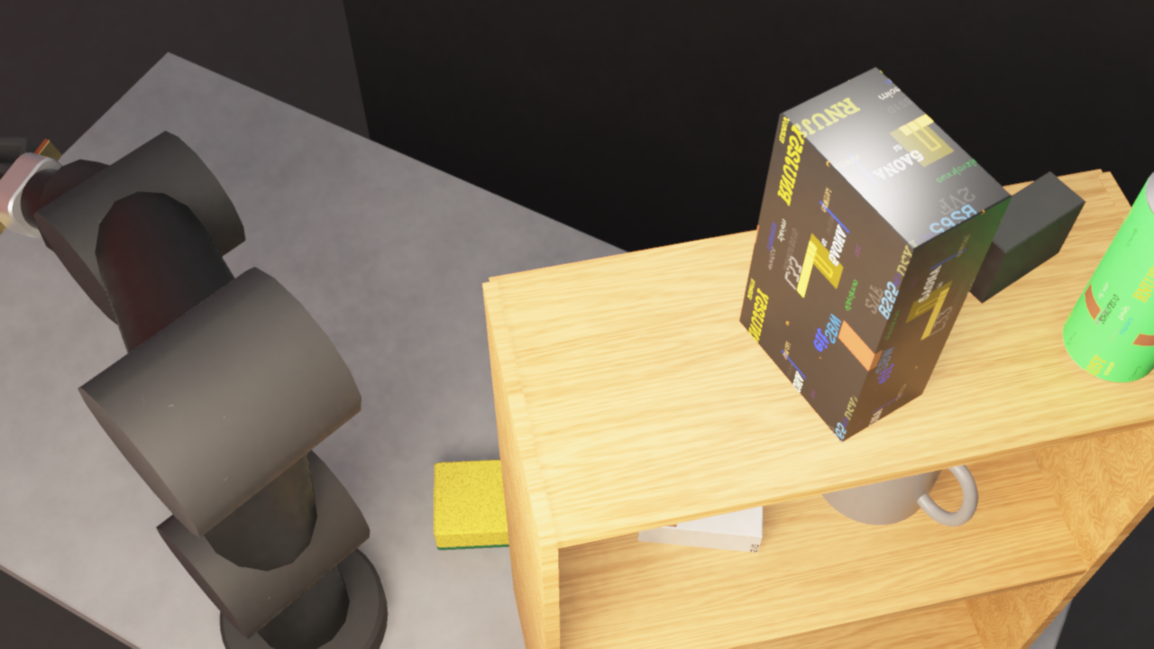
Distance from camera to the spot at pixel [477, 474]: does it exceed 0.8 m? yes
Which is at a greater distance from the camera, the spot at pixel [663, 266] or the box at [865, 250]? My answer is the spot at pixel [663, 266].
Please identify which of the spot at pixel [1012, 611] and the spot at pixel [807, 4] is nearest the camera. The spot at pixel [1012, 611], by the look of it.
